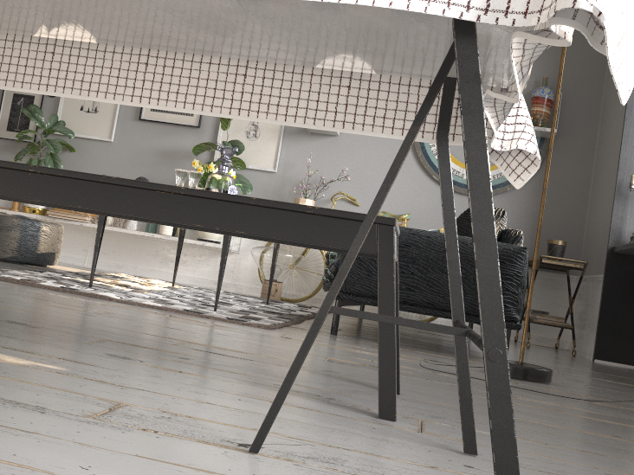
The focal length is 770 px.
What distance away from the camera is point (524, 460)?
1.57 m

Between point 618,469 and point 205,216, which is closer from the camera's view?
point 618,469

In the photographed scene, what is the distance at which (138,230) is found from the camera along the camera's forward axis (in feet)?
22.3

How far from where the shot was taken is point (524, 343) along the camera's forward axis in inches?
130

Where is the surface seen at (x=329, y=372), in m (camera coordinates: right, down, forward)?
(0.04, 0.42, 2.40)

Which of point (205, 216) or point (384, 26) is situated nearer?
point (384, 26)

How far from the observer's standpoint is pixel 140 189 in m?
1.90

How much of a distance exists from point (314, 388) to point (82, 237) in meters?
5.30

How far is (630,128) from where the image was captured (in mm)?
5388

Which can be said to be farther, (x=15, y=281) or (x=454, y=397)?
(x=15, y=281)

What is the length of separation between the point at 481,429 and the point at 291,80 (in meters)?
0.93

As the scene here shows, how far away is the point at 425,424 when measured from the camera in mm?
1793

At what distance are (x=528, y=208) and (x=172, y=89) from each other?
16.8 feet

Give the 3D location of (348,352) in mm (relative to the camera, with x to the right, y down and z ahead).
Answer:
(126, 462, 3119)

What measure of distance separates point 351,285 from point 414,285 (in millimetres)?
311

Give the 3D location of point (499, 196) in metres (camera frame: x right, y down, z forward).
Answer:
(1.50, -0.34, 6.43)

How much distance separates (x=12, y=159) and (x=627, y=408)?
591cm

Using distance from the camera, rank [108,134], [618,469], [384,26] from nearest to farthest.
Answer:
1. [384,26]
2. [618,469]
3. [108,134]

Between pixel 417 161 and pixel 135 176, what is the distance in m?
2.51

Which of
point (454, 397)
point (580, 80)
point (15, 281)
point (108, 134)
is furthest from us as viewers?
point (108, 134)

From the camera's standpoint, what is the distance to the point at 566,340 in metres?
6.29

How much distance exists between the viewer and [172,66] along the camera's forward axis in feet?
5.62

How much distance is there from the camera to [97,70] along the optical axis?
1.74 meters
